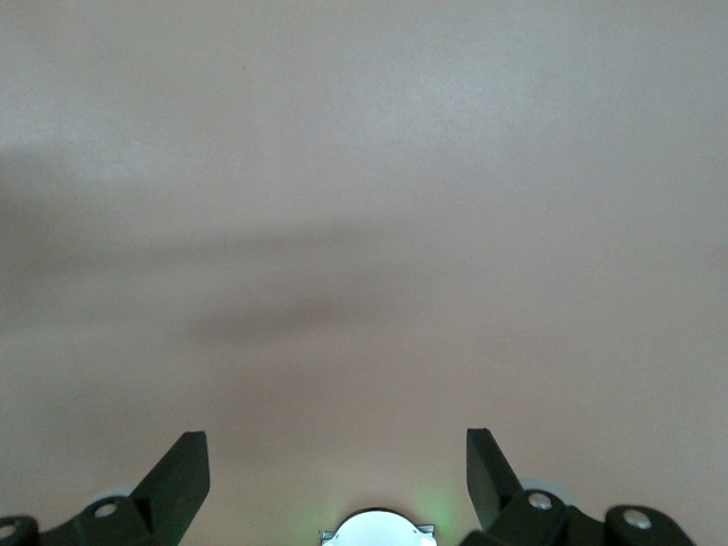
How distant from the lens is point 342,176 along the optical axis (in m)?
0.57

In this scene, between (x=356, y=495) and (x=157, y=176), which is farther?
(x=356, y=495)

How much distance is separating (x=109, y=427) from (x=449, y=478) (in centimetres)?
53.8

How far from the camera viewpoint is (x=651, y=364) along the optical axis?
632 mm

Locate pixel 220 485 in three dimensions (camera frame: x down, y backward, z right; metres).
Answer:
(0.339, -0.704, -0.237)

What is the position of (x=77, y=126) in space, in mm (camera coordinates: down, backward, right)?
(-191, -562, -372)

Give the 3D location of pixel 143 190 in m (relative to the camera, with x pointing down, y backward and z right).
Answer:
(-0.112, -0.582, -0.296)

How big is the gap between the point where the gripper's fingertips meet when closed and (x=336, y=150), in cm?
45.8

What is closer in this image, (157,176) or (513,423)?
(157,176)

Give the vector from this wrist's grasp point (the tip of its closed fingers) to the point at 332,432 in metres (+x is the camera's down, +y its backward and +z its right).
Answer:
(0.183, -0.510, -0.042)

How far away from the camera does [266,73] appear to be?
0.54 metres

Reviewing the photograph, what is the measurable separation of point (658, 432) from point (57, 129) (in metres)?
0.95

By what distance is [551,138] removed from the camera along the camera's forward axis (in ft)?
1.82

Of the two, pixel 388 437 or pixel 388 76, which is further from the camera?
pixel 388 437

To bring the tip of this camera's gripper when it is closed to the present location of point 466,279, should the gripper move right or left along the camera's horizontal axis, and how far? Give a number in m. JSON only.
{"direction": "right", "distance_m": 0.148}

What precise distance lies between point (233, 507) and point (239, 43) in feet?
2.27

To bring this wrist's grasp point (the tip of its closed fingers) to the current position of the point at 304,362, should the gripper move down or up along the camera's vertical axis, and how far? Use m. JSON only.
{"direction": "down", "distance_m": 0.068}

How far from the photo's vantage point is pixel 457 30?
0.52 metres

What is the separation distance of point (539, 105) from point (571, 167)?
3.54 inches

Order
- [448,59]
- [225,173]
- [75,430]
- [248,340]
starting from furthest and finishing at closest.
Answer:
[75,430] > [248,340] > [225,173] > [448,59]

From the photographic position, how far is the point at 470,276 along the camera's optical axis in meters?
0.60

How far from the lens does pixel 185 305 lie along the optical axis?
2.045ft

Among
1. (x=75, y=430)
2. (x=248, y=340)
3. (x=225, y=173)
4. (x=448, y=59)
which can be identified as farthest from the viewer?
(x=75, y=430)

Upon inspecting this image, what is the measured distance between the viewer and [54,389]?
66.3 centimetres

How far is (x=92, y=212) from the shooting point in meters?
0.59

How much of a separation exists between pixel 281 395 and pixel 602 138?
563 millimetres

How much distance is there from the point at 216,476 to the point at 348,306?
1.181 feet
